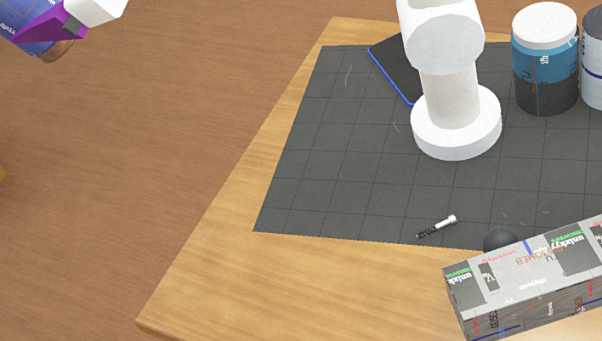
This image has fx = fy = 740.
Roughly how far is the jar @ [14, 7] from the bolt @ [437, 226] in the actual scene? Give it in centimeters.
Answer: Roughly 52 centimeters.
How much distance separates the camera from the bolt @ [437, 226]? Give it in centimeters.
Answer: About 86 centimeters.
Looking from the camera, how much further away is point [273, 99] than the box @ [553, 275]? Give it in centimeters.
Answer: 155 centimeters farther.
